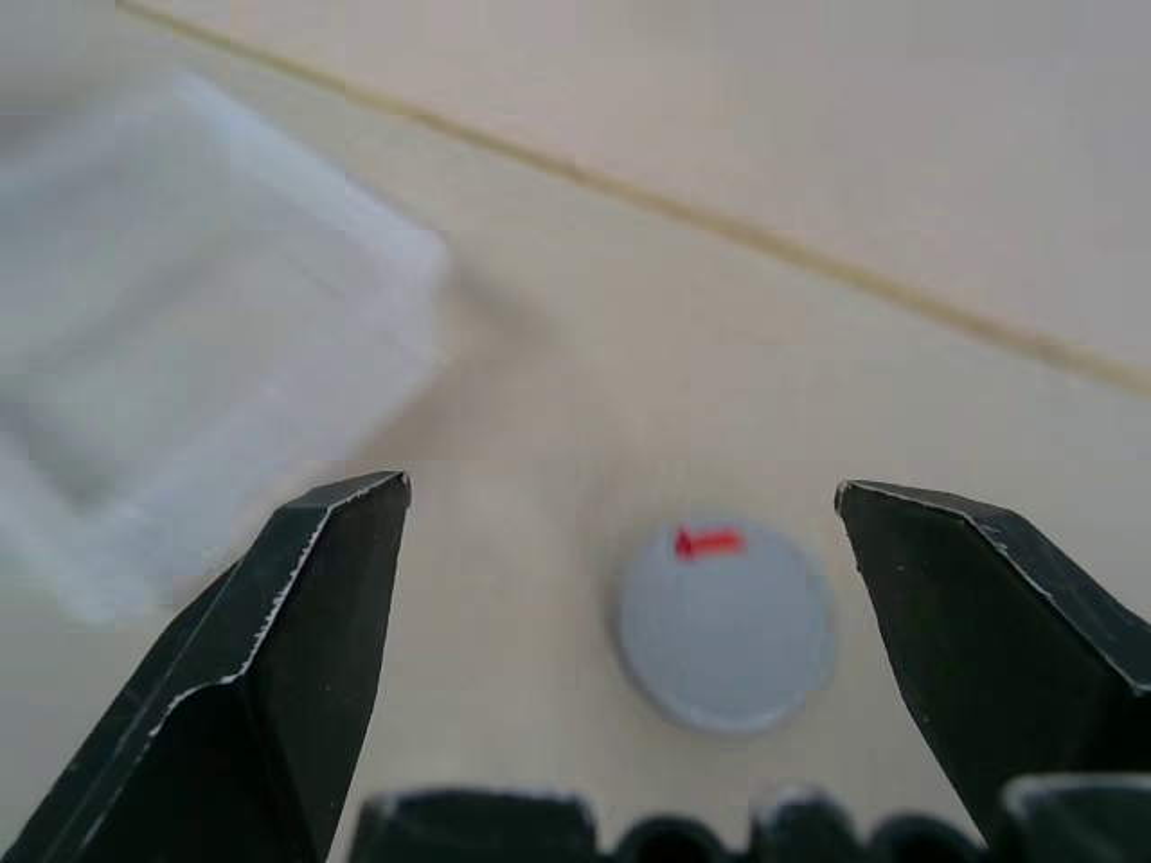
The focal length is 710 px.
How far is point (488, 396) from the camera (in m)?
0.198
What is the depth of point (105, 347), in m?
0.206
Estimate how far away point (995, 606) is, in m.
0.069
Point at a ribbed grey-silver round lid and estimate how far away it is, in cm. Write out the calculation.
Location: (725, 615)
Edge pixels: (724, 518), (724, 730)
Size in pixels = 730 − 518 = 212 px
Physical size ≈ 5.1 cm
Depth = focal length × physical size ÷ size in pixels = 710 × 5.1 ÷ 212 = 17.1 cm
